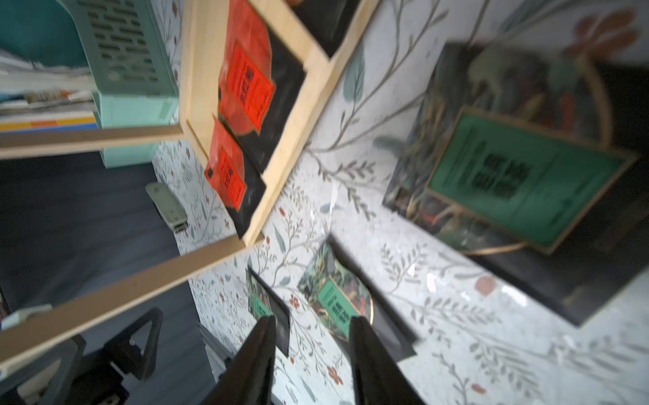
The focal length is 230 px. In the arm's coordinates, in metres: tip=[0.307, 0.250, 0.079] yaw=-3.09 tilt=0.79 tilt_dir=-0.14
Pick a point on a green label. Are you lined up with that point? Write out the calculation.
Green label: pixel (524, 178)
Where the gripper would land, going straight down: (395, 258)
Gap right in the image ≈ 0.048 m
Gap up in the image ≈ 0.059 m
Image right, in the arm's axes = (cos(yaw), sin(yaw)) = (cos(-3.09), sin(-3.09)) = (-0.999, -0.052)
Image up, in the arm's axes = (-sin(yaw), cos(yaw)) = (0.052, -0.999)
Move = gap right × image right + gap up × image up = 0.048 × (-0.999, -0.052) + 0.059 × (0.052, -0.999) = (-0.045, -0.061) m
New position = tip + move = (0.307, 0.250) + (-0.045, -0.061) = (0.262, 0.189) m
Length of the move = √((-0.045)² + (-0.061)²) = 0.076 m
Lined up (within 0.02 m)? 0.076 ≥ 0.02, so no
